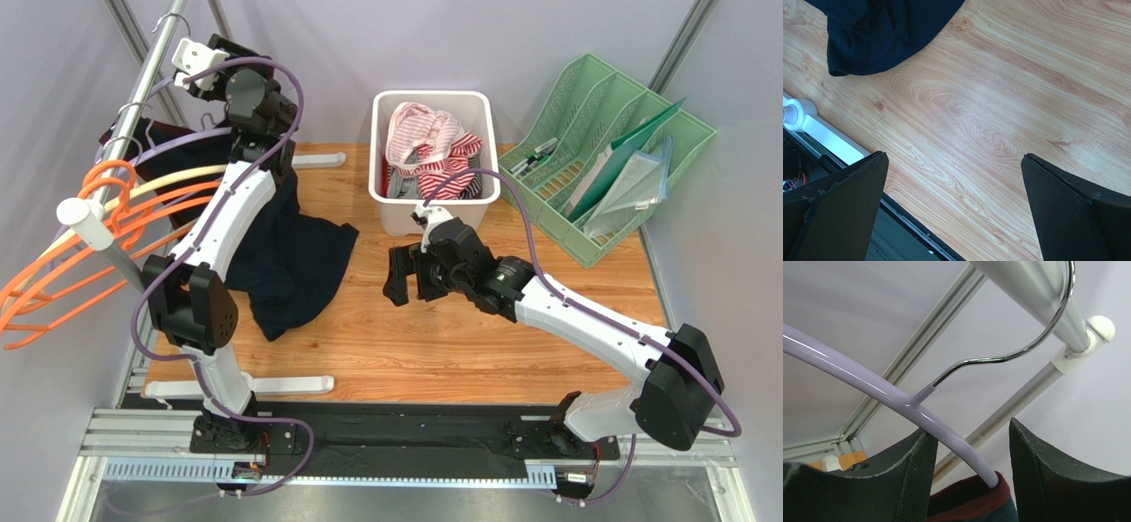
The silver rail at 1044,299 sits 8.6 cm from the gripper's fingertips.
